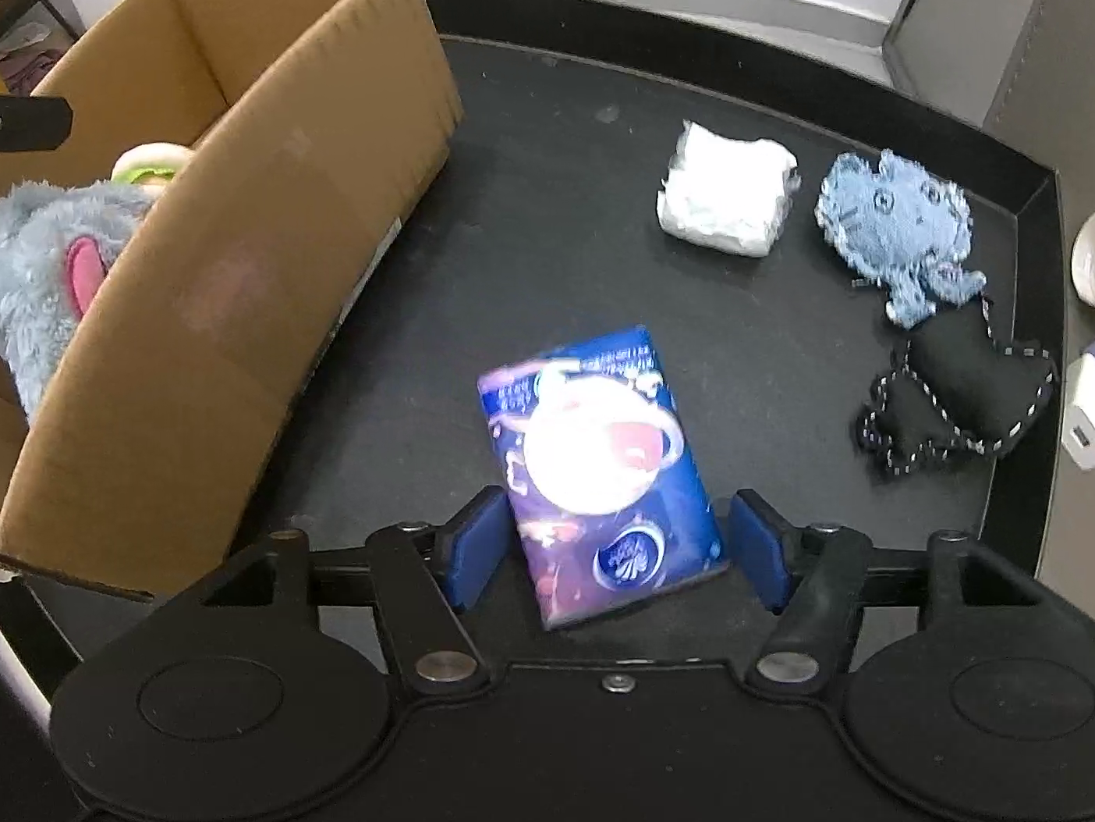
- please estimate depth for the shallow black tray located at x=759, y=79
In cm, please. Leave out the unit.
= 21.6
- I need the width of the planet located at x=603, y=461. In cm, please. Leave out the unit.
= 3.4
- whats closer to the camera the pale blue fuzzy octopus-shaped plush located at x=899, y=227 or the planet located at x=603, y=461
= planet
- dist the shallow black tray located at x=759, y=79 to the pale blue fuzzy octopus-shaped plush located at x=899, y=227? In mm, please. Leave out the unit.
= 87
